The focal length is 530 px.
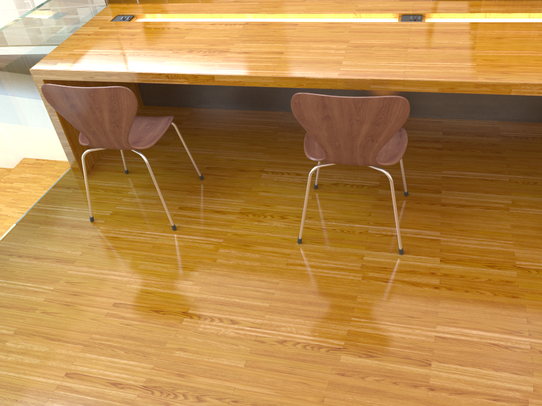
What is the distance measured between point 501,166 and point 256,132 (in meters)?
1.23

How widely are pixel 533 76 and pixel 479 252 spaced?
67 cm

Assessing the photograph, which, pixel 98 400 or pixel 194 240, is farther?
pixel 194 240

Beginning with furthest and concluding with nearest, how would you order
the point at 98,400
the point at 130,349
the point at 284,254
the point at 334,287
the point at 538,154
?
1. the point at 538,154
2. the point at 284,254
3. the point at 334,287
4. the point at 130,349
5. the point at 98,400

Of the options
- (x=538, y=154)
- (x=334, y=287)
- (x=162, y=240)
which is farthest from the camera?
(x=538, y=154)

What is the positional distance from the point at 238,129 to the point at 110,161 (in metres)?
0.70

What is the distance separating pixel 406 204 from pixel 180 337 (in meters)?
1.11

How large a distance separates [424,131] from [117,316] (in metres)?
1.73

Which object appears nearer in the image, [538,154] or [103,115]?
[103,115]

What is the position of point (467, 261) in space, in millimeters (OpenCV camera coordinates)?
(750, 226, 2039)

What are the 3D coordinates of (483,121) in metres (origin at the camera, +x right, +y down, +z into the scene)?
(1.09, -0.42, 2.74)

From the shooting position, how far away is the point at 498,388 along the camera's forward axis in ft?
5.38

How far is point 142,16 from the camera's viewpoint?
272cm

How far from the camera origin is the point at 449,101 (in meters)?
2.73

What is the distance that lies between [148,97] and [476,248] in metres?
2.05

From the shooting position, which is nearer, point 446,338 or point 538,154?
point 446,338

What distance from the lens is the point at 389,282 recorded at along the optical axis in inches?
78.6

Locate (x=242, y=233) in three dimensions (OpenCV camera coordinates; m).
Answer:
(-0.12, 0.13, 2.29)

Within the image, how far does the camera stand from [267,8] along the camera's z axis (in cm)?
260

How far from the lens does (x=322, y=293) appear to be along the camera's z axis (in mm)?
1992

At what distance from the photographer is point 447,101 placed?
273 centimetres

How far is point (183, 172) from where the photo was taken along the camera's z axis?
8.75 feet

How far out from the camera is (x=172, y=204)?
2.48 metres
